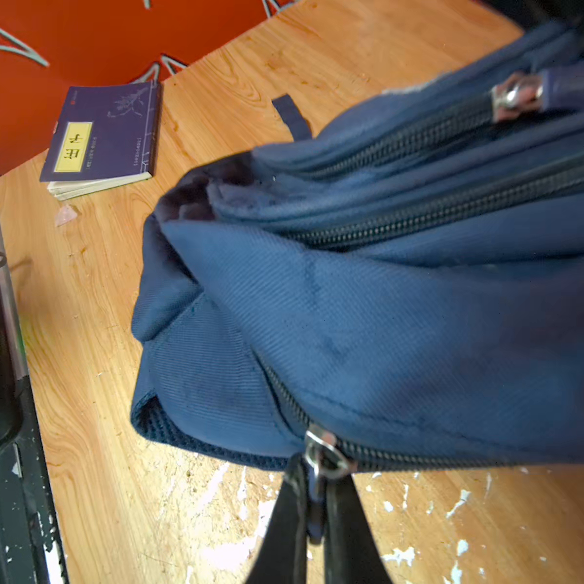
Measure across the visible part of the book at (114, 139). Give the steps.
True size: about 13.7 cm
Opposite edges: (50, 144), (156, 137)
Size in pixels = sqrt((156 - 50)^2 + (144 - 137)^2) = 106 px
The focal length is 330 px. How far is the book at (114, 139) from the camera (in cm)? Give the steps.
Depth = focal length * true size / size in pixels = 330 * 13.7 / 106 = 42.7 cm
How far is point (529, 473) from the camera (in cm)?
23.3
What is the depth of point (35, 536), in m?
0.269
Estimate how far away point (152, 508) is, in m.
0.262
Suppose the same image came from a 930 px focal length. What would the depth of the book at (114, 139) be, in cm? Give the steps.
Depth = focal length * true size / size in pixels = 930 * 13.7 / 106 = 120.2 cm
